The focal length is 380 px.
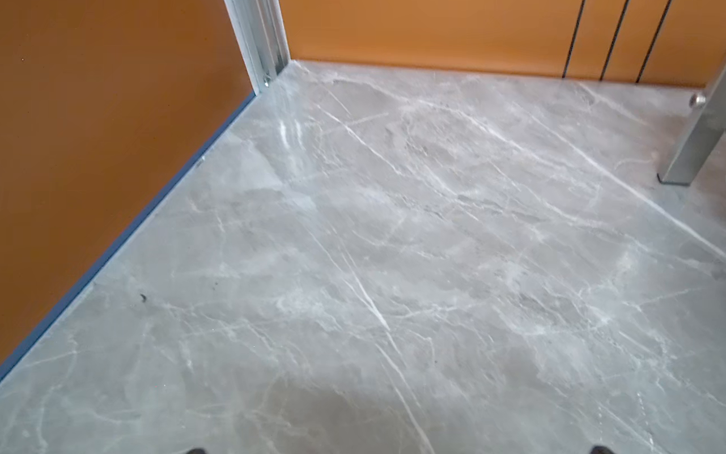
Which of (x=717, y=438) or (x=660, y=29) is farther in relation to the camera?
(x=660, y=29)

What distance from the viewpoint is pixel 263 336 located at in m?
0.21

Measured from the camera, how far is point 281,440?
171 mm

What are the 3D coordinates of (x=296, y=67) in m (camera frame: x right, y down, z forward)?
(-0.069, -0.159, 0.431)

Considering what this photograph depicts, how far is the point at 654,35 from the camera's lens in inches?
13.73

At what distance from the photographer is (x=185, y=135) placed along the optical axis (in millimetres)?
383

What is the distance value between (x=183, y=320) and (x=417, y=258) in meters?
0.14

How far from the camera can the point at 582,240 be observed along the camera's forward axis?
22.7cm

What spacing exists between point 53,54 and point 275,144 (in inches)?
5.65

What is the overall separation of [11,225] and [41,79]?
88 mm

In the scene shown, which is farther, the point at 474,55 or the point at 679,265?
the point at 474,55

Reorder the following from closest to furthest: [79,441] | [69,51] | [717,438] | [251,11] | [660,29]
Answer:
[717,438]
[79,441]
[69,51]
[660,29]
[251,11]

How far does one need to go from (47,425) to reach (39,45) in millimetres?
213

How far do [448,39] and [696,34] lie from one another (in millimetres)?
232

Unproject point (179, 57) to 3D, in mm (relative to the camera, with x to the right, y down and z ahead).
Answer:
(-161, -140, 369)

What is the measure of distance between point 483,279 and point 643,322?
0.281 ft

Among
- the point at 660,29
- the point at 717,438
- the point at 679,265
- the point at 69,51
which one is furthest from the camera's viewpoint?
the point at 660,29

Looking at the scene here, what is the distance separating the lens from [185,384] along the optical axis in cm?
19.5

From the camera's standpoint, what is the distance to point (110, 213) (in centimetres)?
31.8

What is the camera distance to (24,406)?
0.20 meters

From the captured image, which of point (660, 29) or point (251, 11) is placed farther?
point (251, 11)

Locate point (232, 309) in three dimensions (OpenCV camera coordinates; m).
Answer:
(-0.073, 0.045, 0.223)

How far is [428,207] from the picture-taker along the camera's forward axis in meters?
0.26
